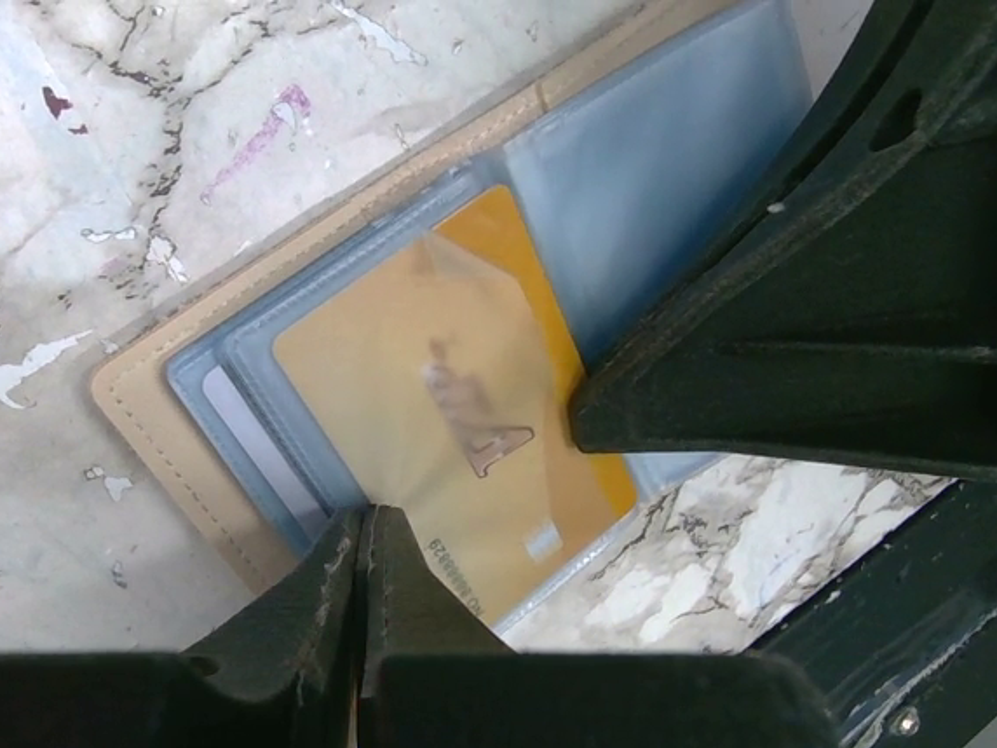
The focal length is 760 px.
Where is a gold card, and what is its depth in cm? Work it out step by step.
Location: (433, 367)
Endpoints: (364, 492), (575, 349)
Apparent size = sqrt((575 - 364)**2 + (492 - 349)**2) = 255 px
True size ~ 5.4 cm
Depth = focal length * true size / apparent size = 760 * 5.4 / 255 = 16.1 cm
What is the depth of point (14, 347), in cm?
12.7
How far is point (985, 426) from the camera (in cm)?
13.0
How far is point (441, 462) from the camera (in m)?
0.154
